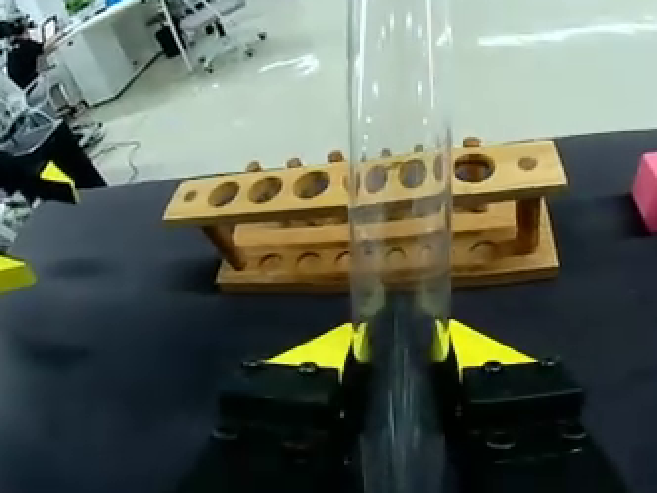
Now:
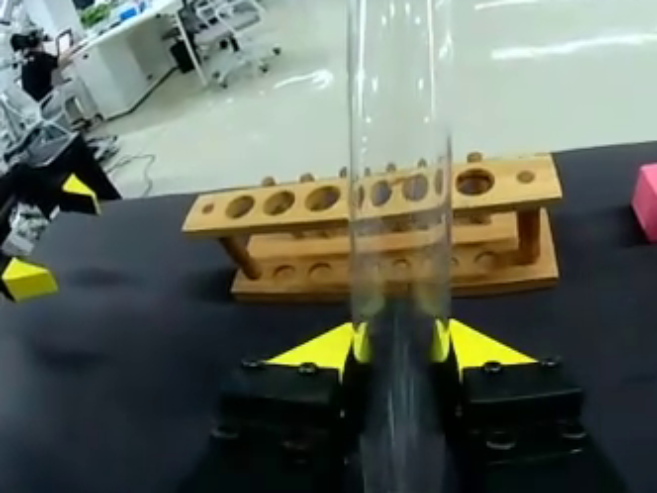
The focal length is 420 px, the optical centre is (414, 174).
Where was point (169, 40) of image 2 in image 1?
[154, 25]
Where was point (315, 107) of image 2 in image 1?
[301, 92]
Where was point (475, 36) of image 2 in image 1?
[463, 23]
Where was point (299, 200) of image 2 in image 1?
[287, 187]
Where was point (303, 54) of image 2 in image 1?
[289, 39]
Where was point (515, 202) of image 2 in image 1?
[517, 190]
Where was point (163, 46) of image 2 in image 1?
[148, 31]
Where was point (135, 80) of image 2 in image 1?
[120, 66]
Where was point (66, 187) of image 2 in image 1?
[44, 175]
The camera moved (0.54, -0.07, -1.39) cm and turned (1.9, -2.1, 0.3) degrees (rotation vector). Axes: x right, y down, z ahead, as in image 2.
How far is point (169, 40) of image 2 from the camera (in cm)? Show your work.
Match in image 1: (154, 25)
Lens distortion: too large to triangulate
Depth ≈ 335.7 cm
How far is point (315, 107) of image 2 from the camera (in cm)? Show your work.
Match in image 1: (301, 92)
Lens distortion: small
With the camera's turn undone = (301, 92) rotated by (-1.9, 2.1, -0.3) degrees = (318, 108)
Parallax in x = 318 − 315 = 3 px, too small to triangulate
Depth ≈ 223.9 cm
